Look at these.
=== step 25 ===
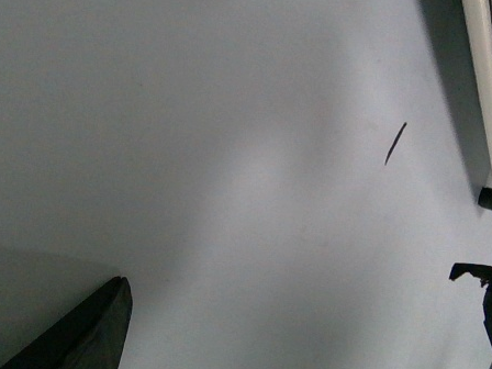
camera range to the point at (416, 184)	0.230 meters
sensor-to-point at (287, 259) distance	0.153 meters
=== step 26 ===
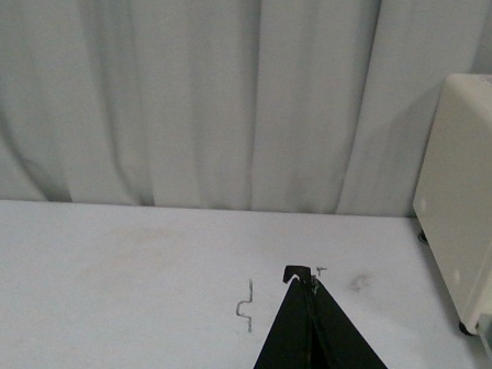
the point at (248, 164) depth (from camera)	0.550 meters
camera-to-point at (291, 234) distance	0.563 meters
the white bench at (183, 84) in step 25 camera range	0.099 meters
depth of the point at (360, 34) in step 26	0.447 meters
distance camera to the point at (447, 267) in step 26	0.437 meters
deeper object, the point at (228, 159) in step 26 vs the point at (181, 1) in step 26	the point at (228, 159) in step 26
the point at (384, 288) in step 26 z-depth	0.484 meters
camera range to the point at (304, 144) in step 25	0.141 meters
